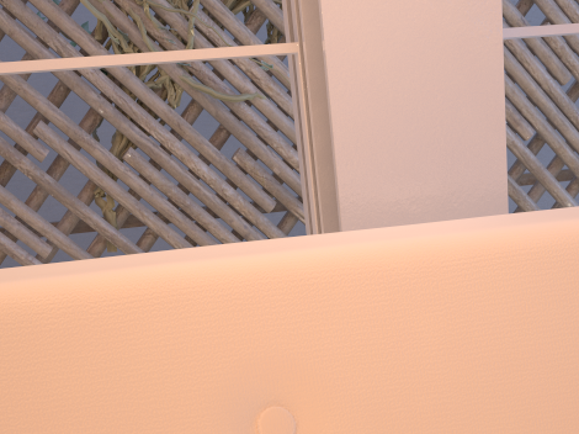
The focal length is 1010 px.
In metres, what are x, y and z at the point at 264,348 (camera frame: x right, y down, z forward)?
(-0.01, 0.06, 0.50)

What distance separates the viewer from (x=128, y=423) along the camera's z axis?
0.48 meters

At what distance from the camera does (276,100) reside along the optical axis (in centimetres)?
251

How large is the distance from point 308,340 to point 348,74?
0.42 metres

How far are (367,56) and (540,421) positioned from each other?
17.7 inches

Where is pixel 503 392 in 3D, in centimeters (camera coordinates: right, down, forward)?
(11, 8, 51)

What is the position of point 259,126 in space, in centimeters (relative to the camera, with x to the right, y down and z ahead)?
(-6, -18, 250)

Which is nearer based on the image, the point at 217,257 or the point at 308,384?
the point at 308,384

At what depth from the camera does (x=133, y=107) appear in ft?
7.93

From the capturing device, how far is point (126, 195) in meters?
2.42

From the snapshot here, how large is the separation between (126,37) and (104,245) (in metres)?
0.43

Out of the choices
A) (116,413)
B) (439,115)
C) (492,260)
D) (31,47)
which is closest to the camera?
(116,413)

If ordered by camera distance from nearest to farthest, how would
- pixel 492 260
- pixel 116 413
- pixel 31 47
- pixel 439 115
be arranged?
1. pixel 116 413
2. pixel 492 260
3. pixel 439 115
4. pixel 31 47

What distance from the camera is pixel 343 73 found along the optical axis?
35.3 inches

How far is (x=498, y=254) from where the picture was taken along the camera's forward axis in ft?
1.75

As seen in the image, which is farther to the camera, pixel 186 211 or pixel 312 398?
pixel 186 211

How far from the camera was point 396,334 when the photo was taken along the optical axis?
515 mm

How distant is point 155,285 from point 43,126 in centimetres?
192

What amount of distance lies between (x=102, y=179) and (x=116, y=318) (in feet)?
6.33

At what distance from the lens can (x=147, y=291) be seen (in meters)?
0.51

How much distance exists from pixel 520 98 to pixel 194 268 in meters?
2.26

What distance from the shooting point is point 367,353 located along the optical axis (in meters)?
0.51

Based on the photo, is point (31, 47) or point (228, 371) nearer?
point (228, 371)
